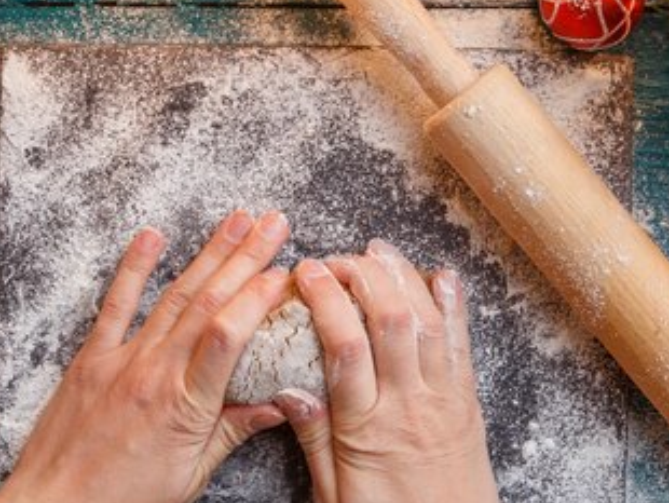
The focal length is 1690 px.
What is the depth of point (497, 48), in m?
0.796
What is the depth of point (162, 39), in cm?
79.7
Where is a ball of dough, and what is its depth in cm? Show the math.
Position in the image: (279, 357)
Edge pixels: (244, 402), (309, 309)
Apparent span = sqrt((309 - 244)^2 + (402 - 309)^2) = 113 px
Actual span ≈ 5.1 cm
Depth = focal length * actual span / apparent span = 1690 * 5.1 / 113 = 76.3 cm
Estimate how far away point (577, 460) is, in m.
0.794
